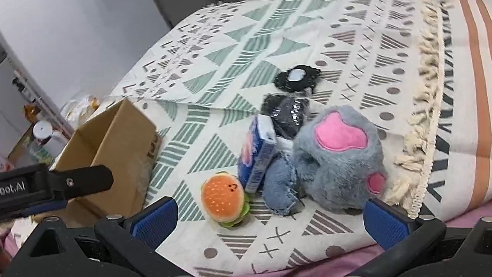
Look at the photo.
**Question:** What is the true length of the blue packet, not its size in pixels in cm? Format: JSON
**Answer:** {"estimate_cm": 8.3}

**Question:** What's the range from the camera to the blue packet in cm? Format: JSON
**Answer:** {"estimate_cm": 27.8}

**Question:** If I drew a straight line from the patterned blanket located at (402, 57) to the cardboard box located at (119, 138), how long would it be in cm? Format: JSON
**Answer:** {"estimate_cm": 42.2}

